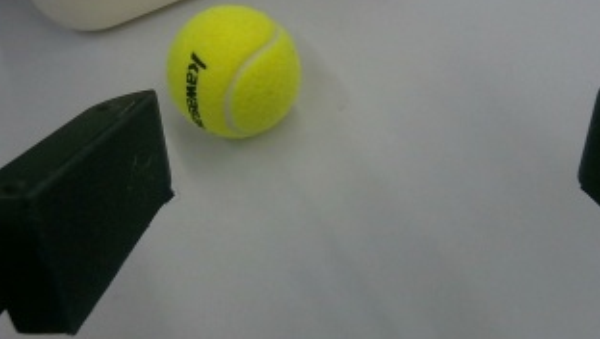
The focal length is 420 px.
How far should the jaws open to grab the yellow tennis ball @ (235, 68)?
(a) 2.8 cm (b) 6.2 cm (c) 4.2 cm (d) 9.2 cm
b
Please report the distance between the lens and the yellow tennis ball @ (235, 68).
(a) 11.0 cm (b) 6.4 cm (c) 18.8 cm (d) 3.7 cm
c
